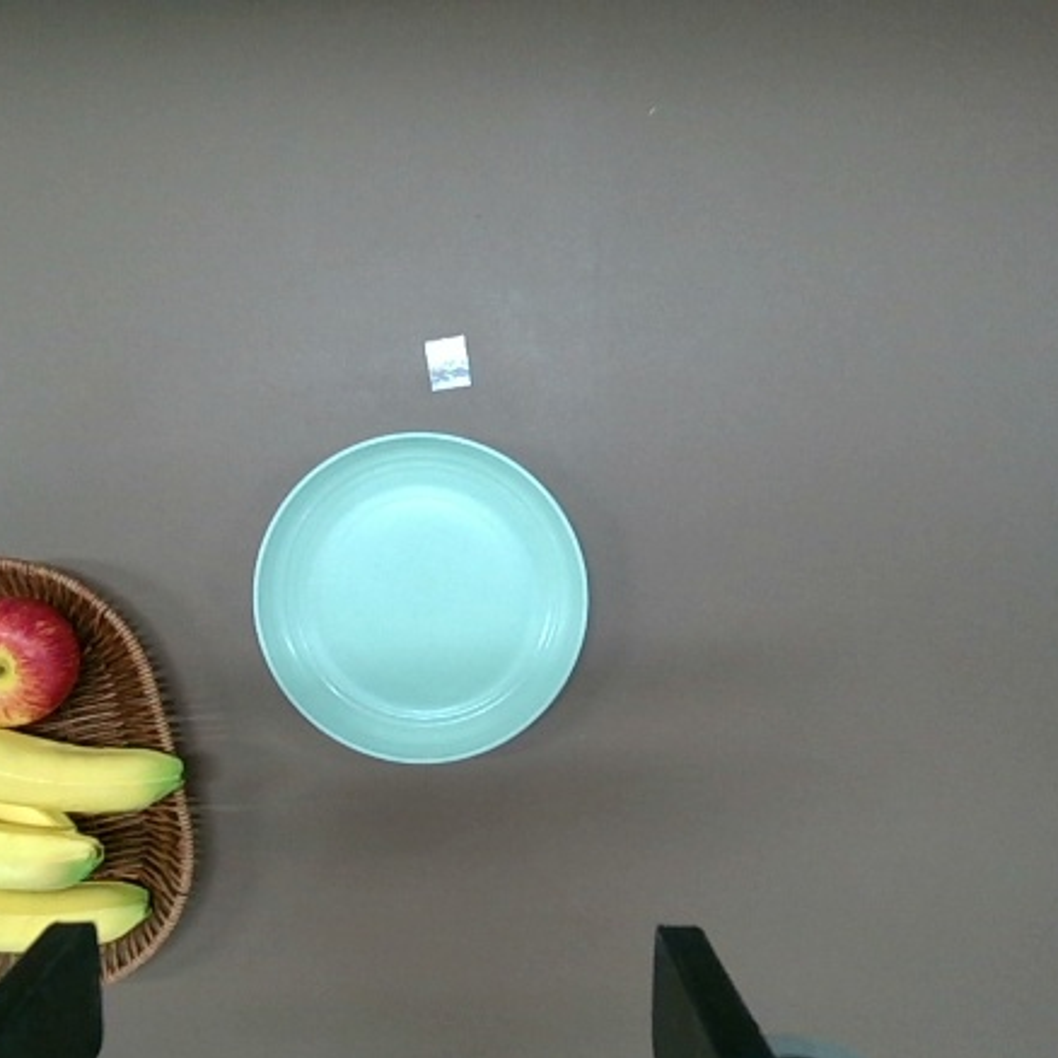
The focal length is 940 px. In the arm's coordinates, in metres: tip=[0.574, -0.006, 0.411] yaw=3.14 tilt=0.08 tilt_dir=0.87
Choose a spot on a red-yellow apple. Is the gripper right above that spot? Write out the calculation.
Red-yellow apple: pixel (10, 653)
Spot straight below the gripper: (456, 593)
Offset right in the image ≈ -0.249 m
Offset up in the image ≈ -0.021 m
Image right, in the arm's axes = (cos(yaw), sin(yaw)) = (cos(3.14), sin(3.14)) = (-1.000, 0.002)
Image up, in the arm's axes = (-sin(yaw), cos(yaw)) = (-0.002, -1.000)
Move = offset right × image right + offset up × image up = -0.249 × (-1.000, 0.002) + (-0.021) × (-0.002, -1.000) = (0.249, 0.021) m
Target = tip + move = (0.574, -0.006) + (0.249, 0.021) = (0.823, 0.015) m
Length of the move = √(0.249² + 0.021²) = 0.250 m
Lined up (within 0.02 m)? 0.250 ≥ 0.02, so no
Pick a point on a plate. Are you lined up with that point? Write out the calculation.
Plate: pixel (419, 566)
Spot straight below the gripper: (456, 593)
Offset right in the image ≈ -0.023 m
Offset up in the image ≈ 0.018 m
Image right, in the arm's axes = (cos(yaw), sin(yaw)) = (cos(3.14), sin(3.14)) = (-1.000, 0.002)
Image up, in the arm's axes = (-sin(yaw), cos(yaw)) = (-0.002, -1.000)
Move = offset right × image right + offset up × image up = -0.023 × (-1.000, 0.002) + 0.018 × (-0.002, -1.000) = (0.023, -0.018) m
Target = tip + move = (0.574, -0.006) + (0.023, -0.018) = (0.597, -0.024) m
Length of the move = √(0.023² + (-0.018)²) = 0.029 m
Lined up (within 0.02 m)? 0.029 ≥ 0.02, so no
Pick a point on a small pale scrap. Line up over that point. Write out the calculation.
Small pale scrap: pixel (445, 351)
Spot straight below the gripper: (456, 593)
Offset right in the image ≈ -0.004 m
Offset up in the image ≈ 0.146 m
Image right, in the arm's axes = (cos(yaw), sin(yaw)) = (cos(3.14), sin(3.14)) = (-1.000, 0.002)
Image up, in the arm's axes = (-sin(yaw), cos(yaw)) = (-0.002, -1.000)
Move = offset right × image right + offset up × image up = -0.004 × (-1.000, 0.002) + 0.146 × (-0.002, -1.000) = (0.004, -0.146) m
Target = tip + move = (0.574, -0.006) + (0.004, -0.146) = (0.578, -0.152) m
Length of the move = √(0.004² + (-0.146)²) = 0.146 m
Already lined up (within 0.02 m)? 0.146 ≥ 0.02, so no
